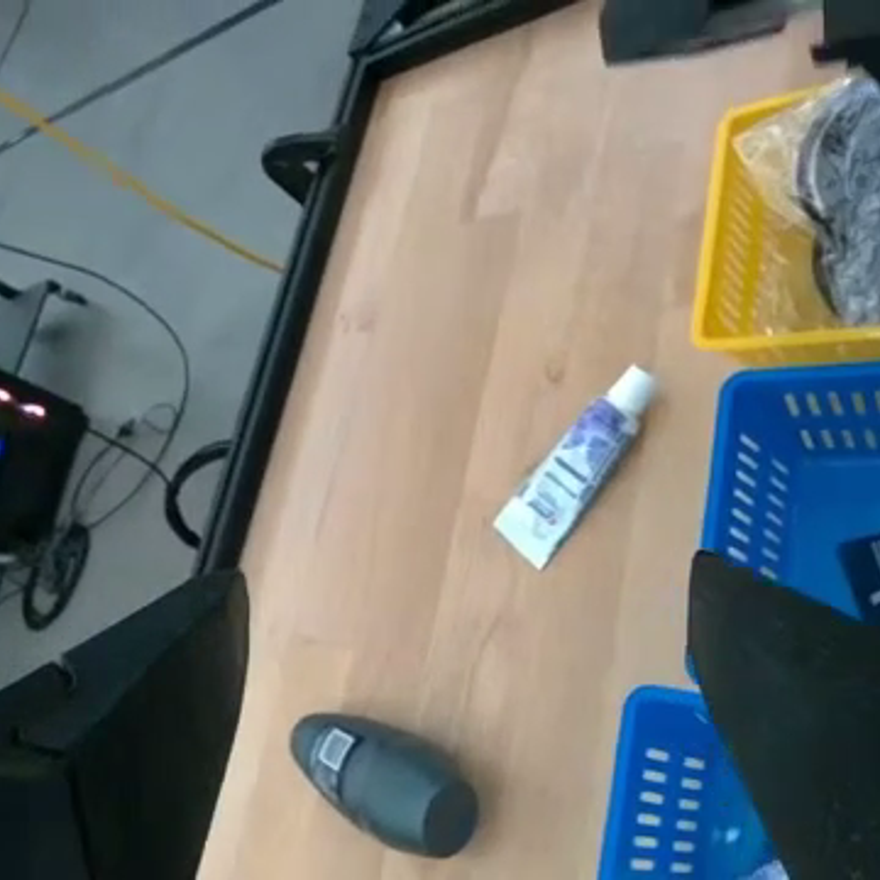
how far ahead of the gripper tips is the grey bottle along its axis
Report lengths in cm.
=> 16.5 cm
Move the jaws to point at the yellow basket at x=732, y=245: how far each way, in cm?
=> 12.8 cm right / 2.4 cm up
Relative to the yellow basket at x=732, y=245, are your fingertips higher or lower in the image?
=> lower
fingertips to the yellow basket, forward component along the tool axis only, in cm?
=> 23.0 cm
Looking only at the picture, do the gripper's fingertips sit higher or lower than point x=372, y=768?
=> higher
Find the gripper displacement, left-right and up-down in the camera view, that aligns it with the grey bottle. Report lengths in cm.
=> 1.0 cm left / 18.8 cm down
